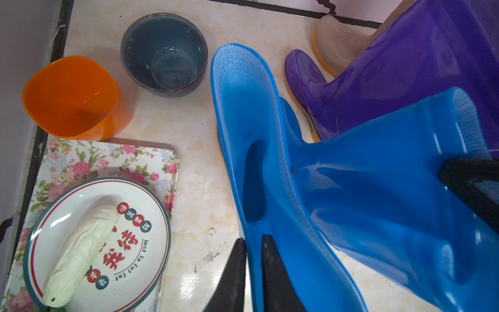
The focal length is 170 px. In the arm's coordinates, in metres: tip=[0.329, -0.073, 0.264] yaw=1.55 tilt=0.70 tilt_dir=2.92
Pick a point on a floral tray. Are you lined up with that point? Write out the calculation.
Floral tray: pixel (107, 159)
Where the gripper would land if it went straight down: (251, 248)
Offset right in the picture: about -0.222 m
Offset up in the picture: about 0.079 m
Picture right, in the arm's axes = (cos(yaw), sin(yaw)) = (cos(1.55), sin(1.55)) = (0.021, 1.000)
Picture up, in the arm's axes = (-sin(yaw), cos(yaw)) = (-1.000, 0.021)
Move = offset right * picture right + offset up * picture up = -0.222 * (0.021, 1.000) + 0.079 * (-1.000, 0.021) = (-0.084, -0.220) m
Target = tip + move = (0.329, -0.073) + (-0.084, -0.220) = (0.245, -0.293) m
Length of the move = sqrt((-0.084)^2 + (-0.220)^2) = 0.235 m
Lined up (within 0.02 m)? 0.235 >= 0.02, so no
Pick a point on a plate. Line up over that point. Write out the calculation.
Plate: pixel (81, 200)
Where the gripper would land if it went straight down: (251, 248)
Offset right in the picture: about -0.241 m
Offset up in the picture: about 0.014 m
Picture right, in the arm's axes = (cos(yaw), sin(yaw)) = (cos(1.55), sin(1.55)) = (0.021, 1.000)
Picture up, in the arm's axes = (-sin(yaw), cos(yaw)) = (-1.000, 0.021)
Move = offset right * picture right + offset up * picture up = -0.241 * (0.021, 1.000) + 0.014 * (-1.000, 0.021) = (-0.019, -0.241) m
Target = tip + move = (0.329, -0.073) + (-0.019, -0.241) = (0.310, -0.314) m
Length of the move = sqrt((-0.019)^2 + (-0.241)^2) = 0.242 m
Lined up before moving (within 0.02 m)? 0.242 >= 0.02, so no
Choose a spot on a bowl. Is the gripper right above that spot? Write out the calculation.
Bowl: pixel (164, 54)
Where the gripper would land if it went straight down: (251, 248)
Offset right in the picture: about -0.137 m
Offset up in the picture: about 0.275 m
Picture right, in the arm's axes = (cos(yaw), sin(yaw)) = (cos(1.55), sin(1.55)) = (0.021, 1.000)
Picture up, in the arm's axes = (-sin(yaw), cos(yaw)) = (-1.000, 0.021)
Move = offset right * picture right + offset up * picture up = -0.137 * (0.021, 1.000) + 0.275 * (-1.000, 0.021) = (-0.278, -0.131) m
Target = tip + move = (0.329, -0.073) + (-0.278, -0.131) = (0.051, -0.204) m
Length of the move = sqrt((-0.278)^2 + (-0.131)^2) = 0.307 m
Lined up (within 0.02 m)? 0.307 >= 0.02, so no
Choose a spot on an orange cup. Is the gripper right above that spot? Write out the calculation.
Orange cup: pixel (70, 95)
Where the gripper would land if it went straight down: (251, 248)
Offset right in the picture: about -0.277 m
Offset up in the picture: about 0.176 m
Picture right, in the arm's axes = (cos(yaw), sin(yaw)) = (cos(1.55), sin(1.55)) = (0.021, 1.000)
Picture up, in the arm's axes = (-sin(yaw), cos(yaw)) = (-1.000, 0.021)
Move = offset right * picture right + offset up * picture up = -0.277 * (0.021, 1.000) + 0.176 * (-1.000, 0.021) = (-0.182, -0.273) m
Target = tip + move = (0.329, -0.073) + (-0.182, -0.273) = (0.147, -0.346) m
Length of the move = sqrt((-0.182)^2 + (-0.273)^2) = 0.328 m
Lined up (within 0.02 m)? 0.328 >= 0.02, so no
